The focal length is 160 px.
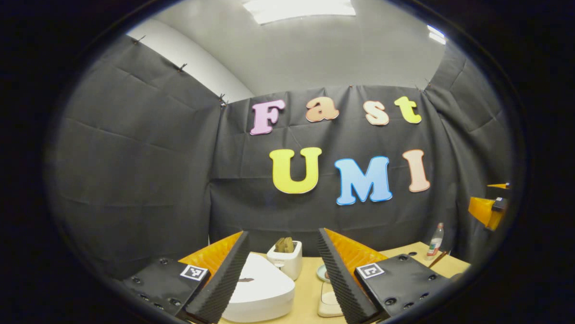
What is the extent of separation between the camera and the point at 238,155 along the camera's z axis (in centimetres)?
115.4

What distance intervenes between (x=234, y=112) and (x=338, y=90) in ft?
3.146

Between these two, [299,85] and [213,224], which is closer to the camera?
[213,224]

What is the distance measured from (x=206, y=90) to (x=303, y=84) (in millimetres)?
2060

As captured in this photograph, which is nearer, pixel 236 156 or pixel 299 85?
pixel 236 156

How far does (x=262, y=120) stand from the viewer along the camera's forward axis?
1213 mm

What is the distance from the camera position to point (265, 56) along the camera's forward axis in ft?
6.471

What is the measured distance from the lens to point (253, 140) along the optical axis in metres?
1.156

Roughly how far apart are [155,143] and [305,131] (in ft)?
3.310

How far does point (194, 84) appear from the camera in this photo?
0.997 meters

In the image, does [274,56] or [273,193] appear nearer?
[273,193]

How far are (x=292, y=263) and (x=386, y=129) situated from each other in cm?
101.4

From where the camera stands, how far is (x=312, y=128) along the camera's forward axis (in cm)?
102.6

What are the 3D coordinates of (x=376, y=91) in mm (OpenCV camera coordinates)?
(721, -647, 965)

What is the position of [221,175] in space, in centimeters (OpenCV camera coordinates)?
(-52.4, 12.2, 114.4)

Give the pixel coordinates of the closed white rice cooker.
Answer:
(261, 290)

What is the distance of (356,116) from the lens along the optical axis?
3.105 feet

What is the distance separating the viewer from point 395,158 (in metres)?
0.773
